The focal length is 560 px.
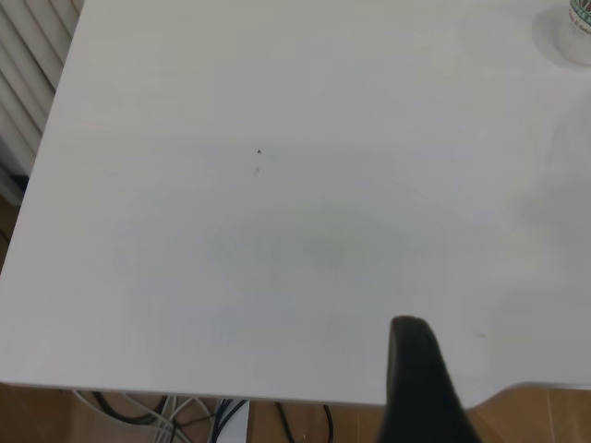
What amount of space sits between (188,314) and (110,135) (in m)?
0.207

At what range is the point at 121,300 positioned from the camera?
1.618 ft

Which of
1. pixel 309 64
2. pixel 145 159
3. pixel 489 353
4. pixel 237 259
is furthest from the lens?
pixel 309 64

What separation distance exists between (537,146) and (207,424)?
3.246 ft

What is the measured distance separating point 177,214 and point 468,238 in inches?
10.49

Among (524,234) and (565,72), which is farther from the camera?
(565,72)

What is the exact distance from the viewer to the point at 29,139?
3.135 ft

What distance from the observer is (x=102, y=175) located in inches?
21.50

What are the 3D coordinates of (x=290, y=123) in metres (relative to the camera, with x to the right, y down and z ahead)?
(-0.011, -0.105, 0.566)

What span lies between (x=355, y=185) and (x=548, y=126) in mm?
199

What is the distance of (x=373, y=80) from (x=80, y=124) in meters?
0.300

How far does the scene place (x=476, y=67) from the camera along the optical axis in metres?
0.589

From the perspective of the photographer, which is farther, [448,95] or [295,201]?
[448,95]

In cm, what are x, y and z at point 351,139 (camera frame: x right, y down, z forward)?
(4.9, -8.7, 55.6)

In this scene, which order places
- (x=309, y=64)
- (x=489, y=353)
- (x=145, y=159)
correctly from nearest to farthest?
(x=489, y=353)
(x=145, y=159)
(x=309, y=64)

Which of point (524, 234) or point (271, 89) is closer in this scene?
point (524, 234)

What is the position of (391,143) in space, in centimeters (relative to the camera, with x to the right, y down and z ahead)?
(8.7, -8.3, 55.3)

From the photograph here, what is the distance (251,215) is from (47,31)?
1.524 feet

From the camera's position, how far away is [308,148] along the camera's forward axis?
1.816 ft

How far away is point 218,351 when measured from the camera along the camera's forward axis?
0.473 metres

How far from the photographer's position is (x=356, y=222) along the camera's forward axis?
0.519 m

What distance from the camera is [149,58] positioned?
605mm

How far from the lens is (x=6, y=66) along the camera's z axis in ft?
2.608
